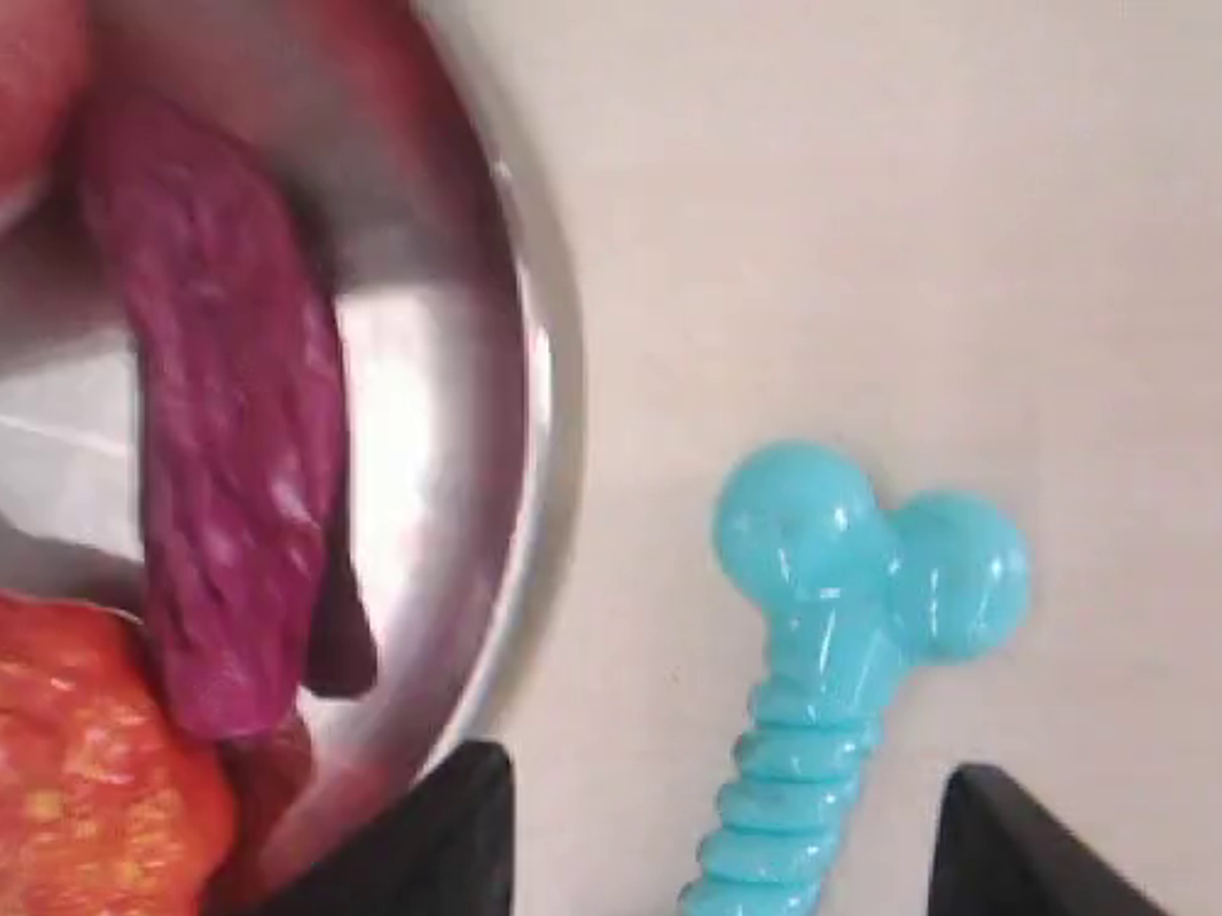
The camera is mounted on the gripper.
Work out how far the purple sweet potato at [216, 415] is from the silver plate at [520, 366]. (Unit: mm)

58

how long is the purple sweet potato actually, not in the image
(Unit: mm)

118

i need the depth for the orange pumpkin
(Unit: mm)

203

